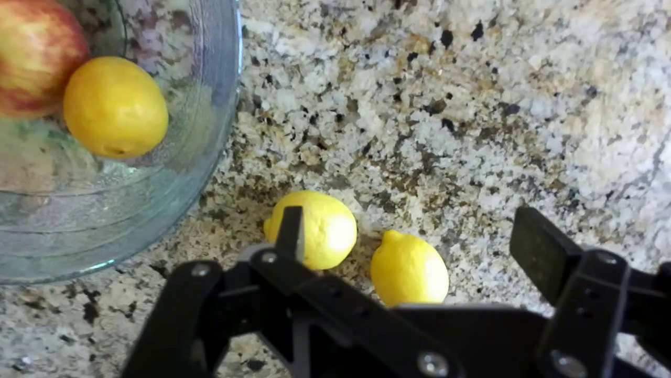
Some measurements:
Depth of the point at (570, 118) from the viewer? Measure in millimetres.
293 millimetres
Is the point at (558, 256) nearer to the camera than the point at (56, 49), or the other way round?
The point at (558, 256)
From where this photo was taken, how far away is the point at (143, 94)? Measure in millimetres.
226 millimetres
For my depth test, please say which of the point at (622, 188) and the point at (314, 227) is the farther object.
The point at (622, 188)
For this image, determine the depth of the point at (373, 210). Measure in millimetres.
320 millimetres
Between the point at (56, 49) and the point at (558, 256), what's the distance? Measure in millimetres.
271 millimetres
